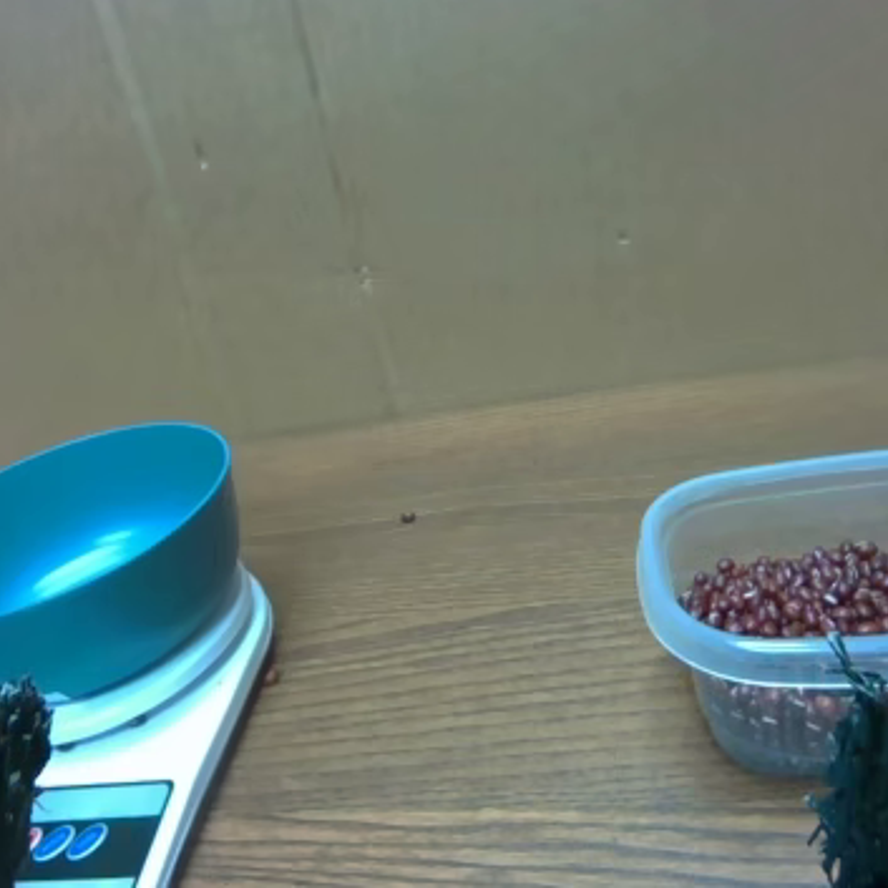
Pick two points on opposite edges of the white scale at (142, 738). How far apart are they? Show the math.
True size ≈ 7.1 cm
Edges: (68, 702), (219, 765)
Apparent size = √((219 − 68)² + (765 − 702)²) = 164 px
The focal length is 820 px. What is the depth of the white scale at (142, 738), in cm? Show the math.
Distance from the camera = focal length × true size ÷ apparent size = 820 × 7.1 ÷ 164 = 35.5 cm
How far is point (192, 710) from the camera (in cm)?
35.7
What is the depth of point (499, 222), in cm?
58.2
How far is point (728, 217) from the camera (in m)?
0.555
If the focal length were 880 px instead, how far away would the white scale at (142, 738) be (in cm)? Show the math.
Distance from the camera = focal length × true size ÷ apparent size = 880 × 7.1 ÷ 164 = 38.1 cm
